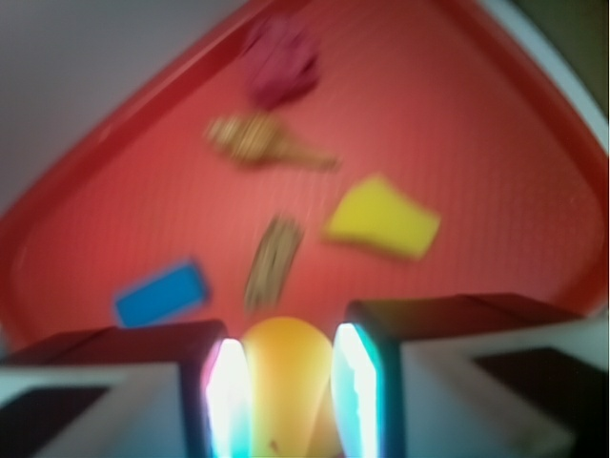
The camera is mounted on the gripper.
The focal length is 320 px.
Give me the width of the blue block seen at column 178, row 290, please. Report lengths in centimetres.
I'd say 2.7 cm.

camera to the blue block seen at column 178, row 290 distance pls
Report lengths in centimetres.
The blue block seen at column 178, row 290 sits about 19.9 cm away.

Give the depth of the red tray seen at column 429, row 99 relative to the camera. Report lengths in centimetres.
Roughly 20.4 cm from the viewpoint.

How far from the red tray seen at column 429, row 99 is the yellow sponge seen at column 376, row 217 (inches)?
3.8 in

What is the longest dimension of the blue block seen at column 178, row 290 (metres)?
It measures roughly 0.062 m.

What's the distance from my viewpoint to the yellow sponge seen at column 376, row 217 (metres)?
I'd say 0.173 m.

